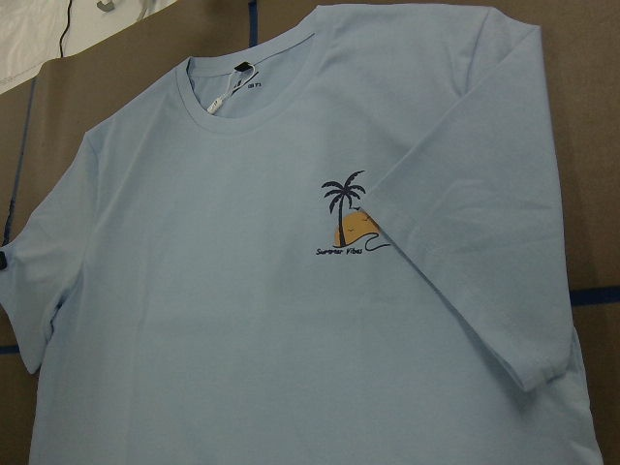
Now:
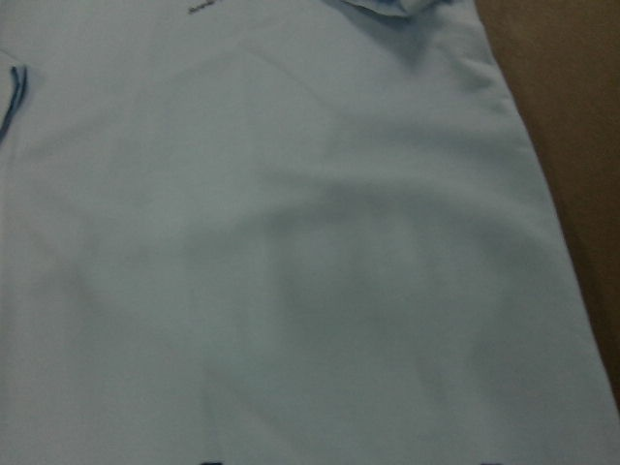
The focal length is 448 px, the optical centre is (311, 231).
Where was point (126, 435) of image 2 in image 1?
out of view
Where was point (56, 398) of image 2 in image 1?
out of view
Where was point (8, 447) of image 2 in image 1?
out of view
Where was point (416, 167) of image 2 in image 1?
out of view
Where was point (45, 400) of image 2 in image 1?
out of view
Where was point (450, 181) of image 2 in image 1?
out of view
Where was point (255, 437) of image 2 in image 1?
out of view
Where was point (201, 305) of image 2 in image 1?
out of view
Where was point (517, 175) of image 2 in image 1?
out of view
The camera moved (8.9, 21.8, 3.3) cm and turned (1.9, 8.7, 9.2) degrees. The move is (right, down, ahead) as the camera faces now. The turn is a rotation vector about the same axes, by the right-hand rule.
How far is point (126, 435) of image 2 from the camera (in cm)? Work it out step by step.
Same point in image 1: out of view, so can't triangulate
Estimated depth ≈ 24.6 cm
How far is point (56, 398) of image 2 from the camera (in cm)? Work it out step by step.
Same point in image 1: out of view, so can't triangulate
Estimated depth ≈ 26.8 cm
